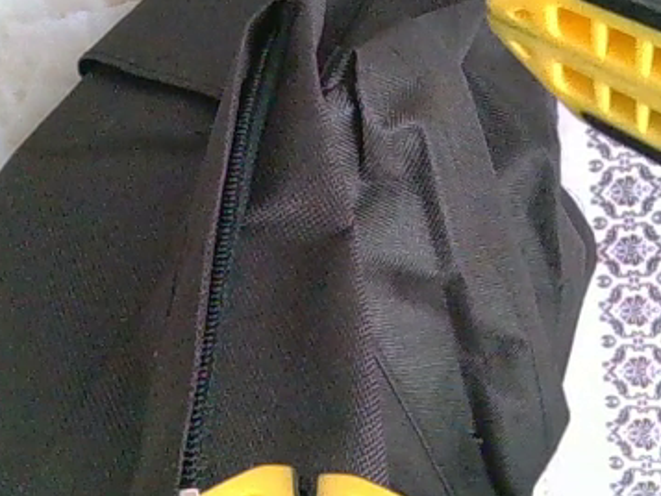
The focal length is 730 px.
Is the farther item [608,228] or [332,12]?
[608,228]

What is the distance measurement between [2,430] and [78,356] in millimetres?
26

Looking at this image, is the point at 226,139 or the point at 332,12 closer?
the point at 226,139

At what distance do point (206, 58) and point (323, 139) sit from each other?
6.6cm

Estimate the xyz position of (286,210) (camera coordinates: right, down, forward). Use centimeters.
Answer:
(-1.1, -0.9, 17.5)

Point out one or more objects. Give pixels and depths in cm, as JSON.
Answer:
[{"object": "zipper", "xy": [223, 258], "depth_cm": 16.3}]

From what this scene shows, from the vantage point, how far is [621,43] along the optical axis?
157 mm

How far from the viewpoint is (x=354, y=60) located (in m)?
0.202

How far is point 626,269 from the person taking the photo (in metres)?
0.733

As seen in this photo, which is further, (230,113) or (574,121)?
(574,121)

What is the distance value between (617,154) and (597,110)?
0.614 meters

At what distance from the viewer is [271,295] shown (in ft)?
0.555

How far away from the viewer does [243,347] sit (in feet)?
0.538

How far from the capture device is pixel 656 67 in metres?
0.153

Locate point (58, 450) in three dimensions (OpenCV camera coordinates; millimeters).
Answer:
(-66, 49, 173)

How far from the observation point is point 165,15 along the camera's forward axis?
24.0 centimetres

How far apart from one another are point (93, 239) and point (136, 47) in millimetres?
71

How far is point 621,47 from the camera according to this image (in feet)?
0.517
